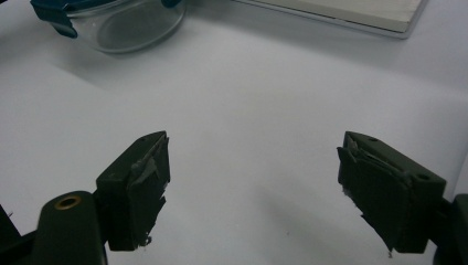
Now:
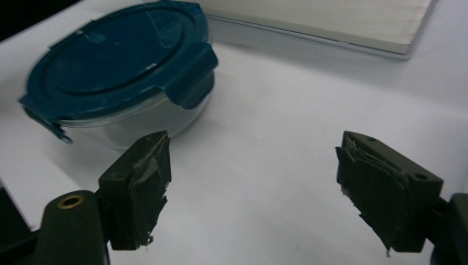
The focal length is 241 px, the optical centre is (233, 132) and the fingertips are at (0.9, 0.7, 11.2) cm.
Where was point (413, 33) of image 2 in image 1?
[413, 10]
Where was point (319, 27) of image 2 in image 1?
[315, 2]
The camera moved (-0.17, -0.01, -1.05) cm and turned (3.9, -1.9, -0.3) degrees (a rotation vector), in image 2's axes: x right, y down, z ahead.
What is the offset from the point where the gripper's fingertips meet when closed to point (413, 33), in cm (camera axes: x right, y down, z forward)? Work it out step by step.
Same point in image 1: (413, 10)
Lens distortion: small
With the camera's turn undone = (413, 10) rotated by (-3.9, 1.9, 0.3) degrees = (420, 28)
Parallax in x = 420 - 413 = 7 px, too small to triangulate
Estimated depth: about 21.7 cm
Right of the camera: about 16.4 cm
Down from the camera: about -9.0 cm
Offset = (right, down, depth) - fingertips = (16.4, -9.0, 21.7) - (0.9, 0.7, 11.2) = (15.5, -9.7, 10.5) cm
Would the fingertips close on that exact spot? no
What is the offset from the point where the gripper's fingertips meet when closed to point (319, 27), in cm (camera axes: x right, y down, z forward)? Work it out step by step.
Same point in image 1: (315, 2)
Lens distortion: small
With the camera's turn undone = (315, 2) rotated by (-3.9, 1.9, 0.3) degrees = (322, 22)
Parallax in y = 22 - 27 = -5 px, too small to triangulate
Estimated depth: about 24.8 cm
Right of the camera = (x - centre x) * depth / focal length = (319 - 233) * 24.8 / 241 = 8.8 cm
Down from the camera = (y - centre y) * depth / focal length = (27 - 132) * 24.8 / 241 = -10.8 cm
Offset = (right, down, depth) - fingertips = (8.8, -10.8, 24.8) - (0.9, 0.7, 11.2) = (7.9, -11.5, 13.6) cm
Would the fingertips close on that exact spot? no
